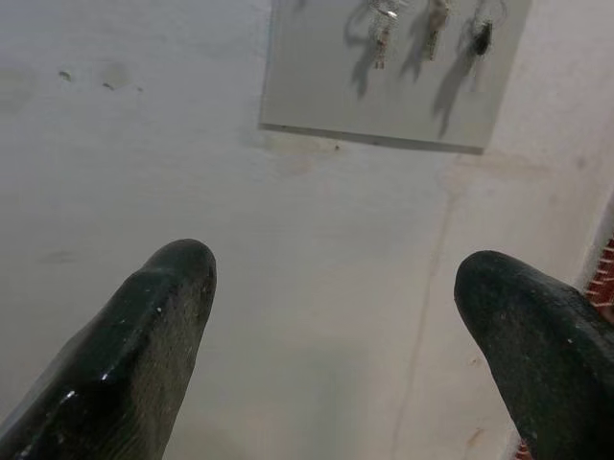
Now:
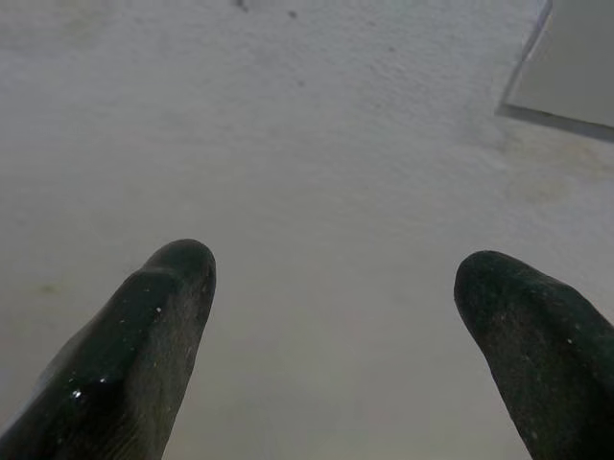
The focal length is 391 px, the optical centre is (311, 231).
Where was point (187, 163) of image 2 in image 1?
[131, 165]
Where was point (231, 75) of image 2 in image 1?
[154, 111]
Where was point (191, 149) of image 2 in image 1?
[133, 156]
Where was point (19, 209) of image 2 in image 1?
[15, 208]
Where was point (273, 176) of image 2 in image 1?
[186, 168]
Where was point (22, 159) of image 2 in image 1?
[20, 172]
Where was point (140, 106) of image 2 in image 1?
[100, 133]
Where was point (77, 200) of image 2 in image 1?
[57, 197]
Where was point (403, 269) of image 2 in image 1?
[276, 220]
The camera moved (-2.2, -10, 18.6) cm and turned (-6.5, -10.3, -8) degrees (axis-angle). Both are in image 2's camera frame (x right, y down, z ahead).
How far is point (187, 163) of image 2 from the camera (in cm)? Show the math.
Match in image 1: (131, 165)
Lens distortion: small
Without the rotation = (131, 165) rotated by (6.5, 10.3, 8) degrees = (220, 105)
Shift in y = 105 − 163 = -58 px
Pixels from centre = 105 − 231 = -126 px
Depth = (focal length × move down − pixels from centre × move ahead) / shift = (391 × (-10) − (-126) × 18.6) / (-58) = (-3910 − (-2343.6)) / (-58) = -1566.4 / (-58) = 27.0 cm
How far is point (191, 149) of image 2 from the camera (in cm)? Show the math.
Match in image 1: (133, 156)
Lens distortion: small
Without the rotation = (133, 156) rotated by (6.5, 10.3, 8) degrees = (223, 96)
Shift in y = 96 − 149 = -53 px
Pixels from centre = 96 − 231 = -135 px
Depth = (focal length × move down − pixels from centre × move ahead) / shift = (391 × (-10) − (-135) × 18.6) / (-53) = (-3910 − (-2511)) / (-53) = -1399 / (-53) = 26.4 cm
